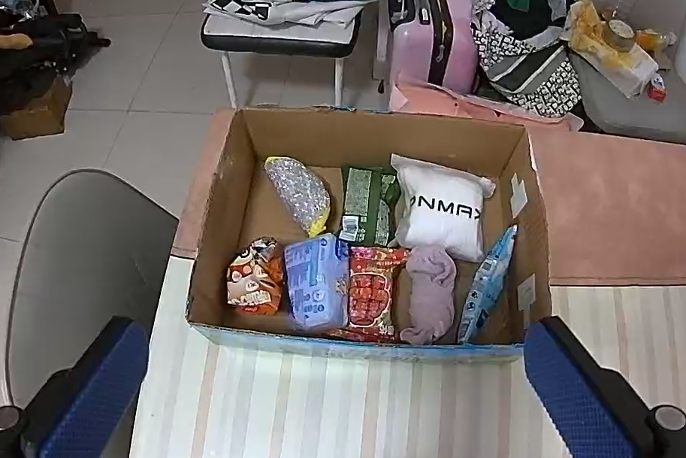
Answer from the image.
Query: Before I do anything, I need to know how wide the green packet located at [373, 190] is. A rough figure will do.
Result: ~6 cm
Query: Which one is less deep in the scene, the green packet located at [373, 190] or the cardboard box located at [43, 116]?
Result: the green packet
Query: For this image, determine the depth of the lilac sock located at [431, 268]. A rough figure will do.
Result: ~46 cm
